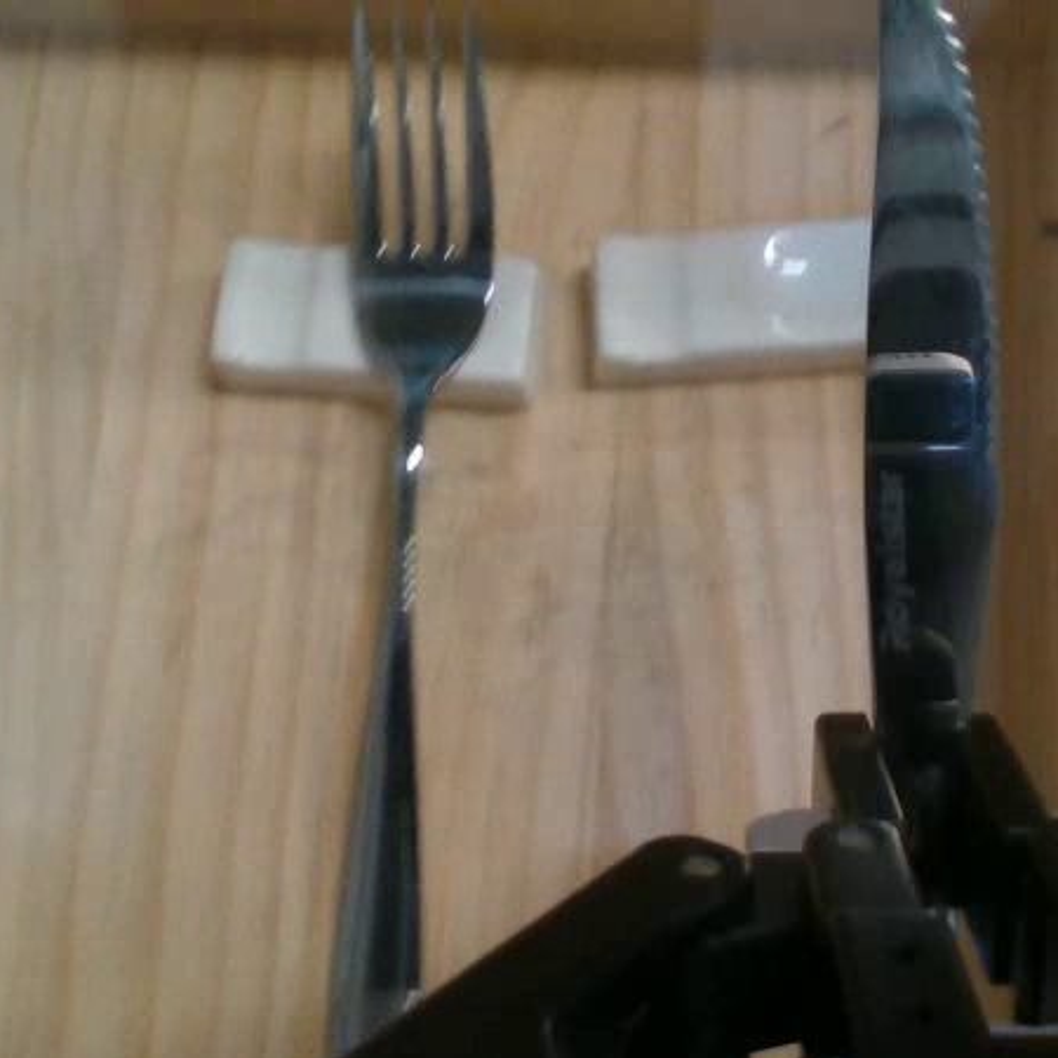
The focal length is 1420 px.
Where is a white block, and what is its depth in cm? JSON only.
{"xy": [748, 299], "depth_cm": 32.8}
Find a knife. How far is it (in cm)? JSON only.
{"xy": [929, 316], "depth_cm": 16.7}
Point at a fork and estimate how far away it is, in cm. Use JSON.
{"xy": [419, 295], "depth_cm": 32.5}
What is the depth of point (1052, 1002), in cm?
13.4
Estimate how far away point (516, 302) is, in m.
0.328
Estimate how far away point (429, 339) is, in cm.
32.4
